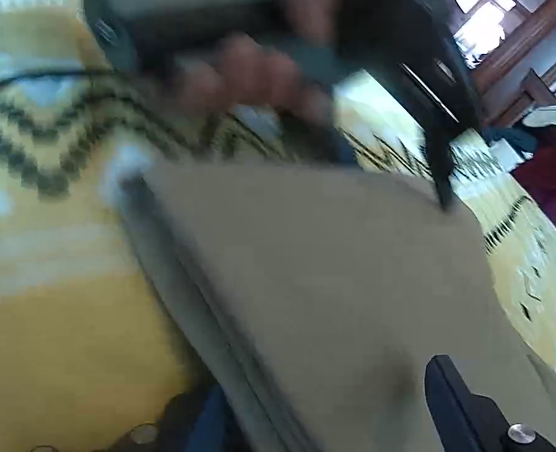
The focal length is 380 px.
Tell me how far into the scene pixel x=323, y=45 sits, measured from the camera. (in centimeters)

around 14.6 centimetres

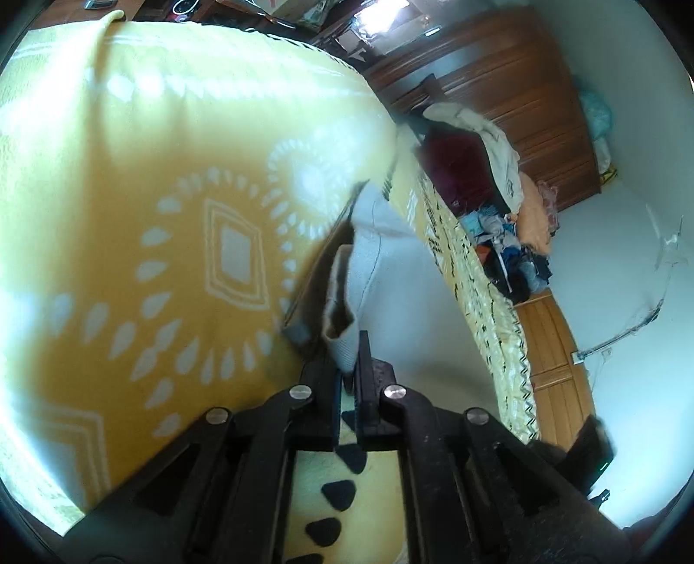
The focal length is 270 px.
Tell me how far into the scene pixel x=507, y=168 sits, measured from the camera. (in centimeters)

around 154.7 centimetres

